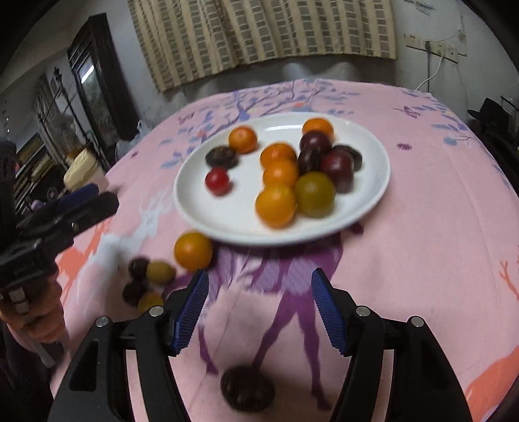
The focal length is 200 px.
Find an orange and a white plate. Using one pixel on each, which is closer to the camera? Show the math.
Orange: at (276, 203), depth ≈ 16.1 cm
White plate: at (227, 218), depth ≈ 20.6 cm
Comparison: 16.1 < 20.6
Answer: orange
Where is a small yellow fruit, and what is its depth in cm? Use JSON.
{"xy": [161, 273], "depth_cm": 16.7}
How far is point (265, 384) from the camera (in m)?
0.094
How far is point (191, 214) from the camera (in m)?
0.190
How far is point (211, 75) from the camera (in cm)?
94.5
